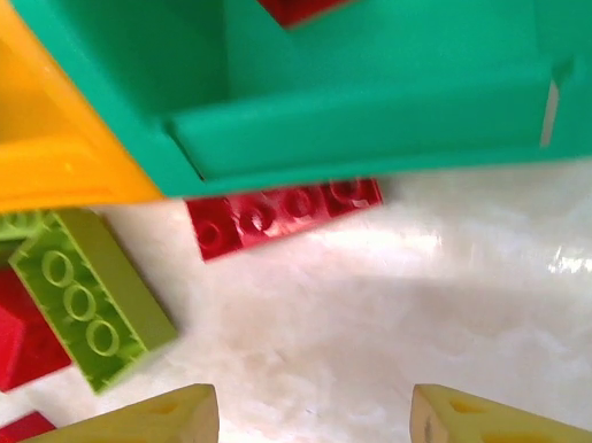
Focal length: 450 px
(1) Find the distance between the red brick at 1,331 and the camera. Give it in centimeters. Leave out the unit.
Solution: 17.1
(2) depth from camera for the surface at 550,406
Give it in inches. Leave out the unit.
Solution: 5.2
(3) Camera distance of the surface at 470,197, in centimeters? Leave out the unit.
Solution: 14.0
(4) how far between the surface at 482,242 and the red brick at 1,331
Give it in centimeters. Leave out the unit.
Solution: 17.5
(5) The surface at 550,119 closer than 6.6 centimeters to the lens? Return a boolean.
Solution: False
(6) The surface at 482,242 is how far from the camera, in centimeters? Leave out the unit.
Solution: 13.9
